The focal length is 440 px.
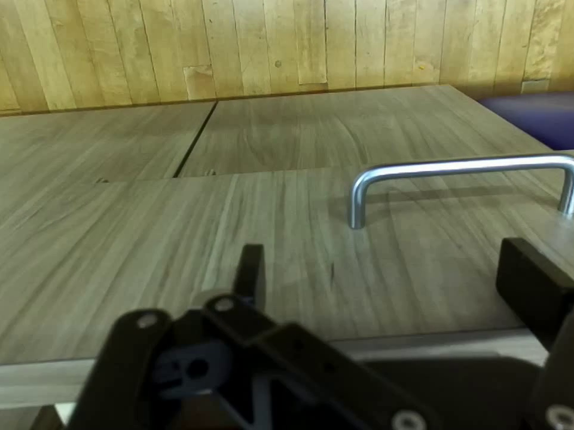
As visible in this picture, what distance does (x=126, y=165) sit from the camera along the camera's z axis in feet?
1.797

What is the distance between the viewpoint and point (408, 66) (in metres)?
0.913

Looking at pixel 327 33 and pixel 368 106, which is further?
pixel 327 33

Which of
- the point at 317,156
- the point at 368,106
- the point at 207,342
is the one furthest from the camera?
the point at 368,106

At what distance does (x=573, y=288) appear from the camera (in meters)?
0.124

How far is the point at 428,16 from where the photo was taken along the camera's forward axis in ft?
2.844

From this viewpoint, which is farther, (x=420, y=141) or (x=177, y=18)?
(x=177, y=18)

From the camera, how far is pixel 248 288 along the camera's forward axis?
0.421 ft

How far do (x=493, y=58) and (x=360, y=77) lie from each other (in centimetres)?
28.2

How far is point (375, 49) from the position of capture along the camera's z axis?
89.5 cm

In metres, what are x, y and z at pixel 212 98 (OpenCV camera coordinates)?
(-0.157, -0.248, 0.934)

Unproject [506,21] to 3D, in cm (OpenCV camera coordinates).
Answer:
(44.3, -39.1, 87.4)

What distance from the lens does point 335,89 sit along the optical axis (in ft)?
3.063

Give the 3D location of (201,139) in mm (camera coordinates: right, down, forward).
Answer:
(-120, -107, 622)

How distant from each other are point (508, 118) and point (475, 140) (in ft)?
0.647

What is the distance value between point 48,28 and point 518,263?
38.36 inches

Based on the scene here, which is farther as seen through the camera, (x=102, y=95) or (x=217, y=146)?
(x=102, y=95)

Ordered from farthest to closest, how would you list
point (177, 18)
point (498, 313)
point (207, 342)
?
point (177, 18) → point (498, 313) → point (207, 342)

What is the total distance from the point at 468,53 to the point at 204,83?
0.552m

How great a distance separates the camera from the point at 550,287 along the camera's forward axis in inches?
4.97

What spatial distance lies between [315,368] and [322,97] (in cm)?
77.2

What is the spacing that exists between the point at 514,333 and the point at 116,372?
0.476ft

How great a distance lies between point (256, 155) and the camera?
55.2 cm
